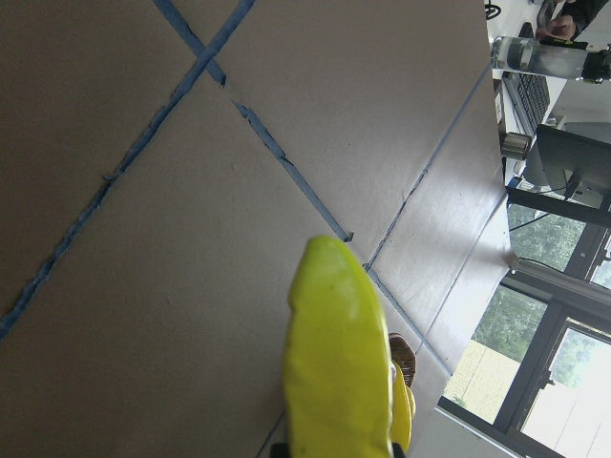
(1) please estimate depth for the spot at (x=123, y=361)
Solution: 14.1 inches, roughly.
(2) Is the spot at (x=50, y=14) at a shallower depth than the spot at (x=368, y=91)?
Solution: yes
(3) Quick sanity check: the spot at (x=364, y=126) more than 10 inches out from the camera?
Solution: yes
(4) Pick the farther one: the spot at (x=177, y=237) or the spot at (x=329, y=37).
Solution: Farther: the spot at (x=329, y=37)
